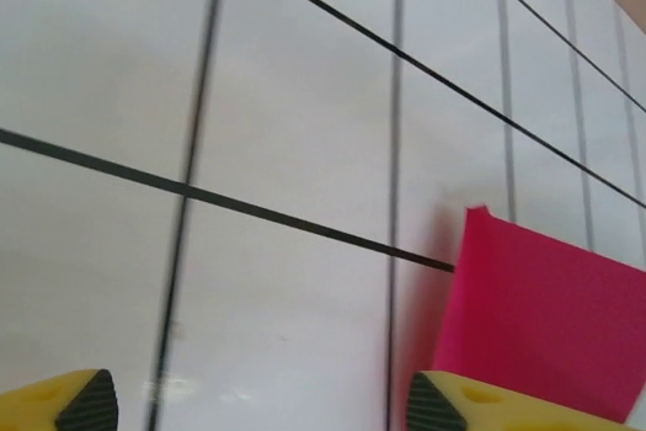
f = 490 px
Input: fingertips—the pink paper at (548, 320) distance, in cm? Roughly is fine.
Output: 17
